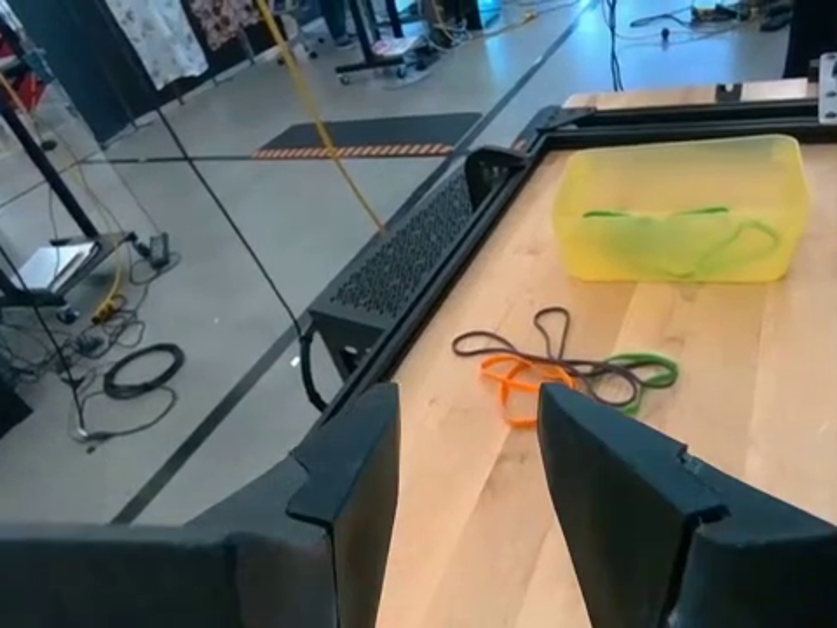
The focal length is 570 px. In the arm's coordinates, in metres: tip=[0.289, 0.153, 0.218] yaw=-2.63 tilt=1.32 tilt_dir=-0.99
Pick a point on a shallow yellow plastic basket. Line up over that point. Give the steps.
Shallow yellow plastic basket: pixel (696, 232)
Going straight down, the gripper lands: below the picture
Error right in the picture ≈ 0.163 m
Error up in the picture ≈ 0.307 m
Picture right, in the arm's axes = (cos(yaw), sin(yaw)) = (cos(-2.63), sin(-2.63)) = (-0.872, -0.490)
Picture up, in the arm's axes = (-sin(yaw), cos(yaw)) = (0.490, -0.872)
Move = error right · picture right + error up · picture up = 0.163 · (-0.872, -0.490) + 0.307 · (0.490, -0.872) = (0.008, -0.348) m
Target = tip + move = (0.289, 0.153) + (0.008, -0.348) = (0.297, -0.195) m
Length of the move = √(0.008² + (-0.348)²) = 0.348 m
Lined up to begin with (within 0.02 m)? 0.348 ≥ 0.02, so no
